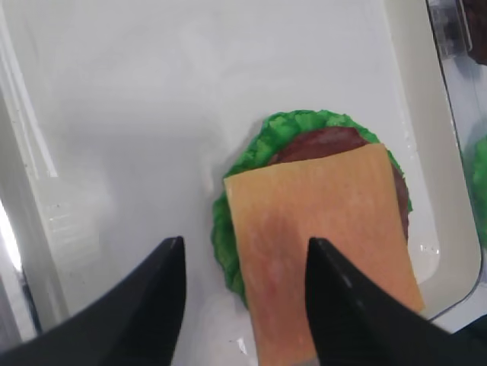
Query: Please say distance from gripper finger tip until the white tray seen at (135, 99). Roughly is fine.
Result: roughly 11cm
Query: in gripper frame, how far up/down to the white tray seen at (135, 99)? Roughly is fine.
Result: up by 3cm
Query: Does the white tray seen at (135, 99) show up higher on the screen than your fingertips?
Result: yes
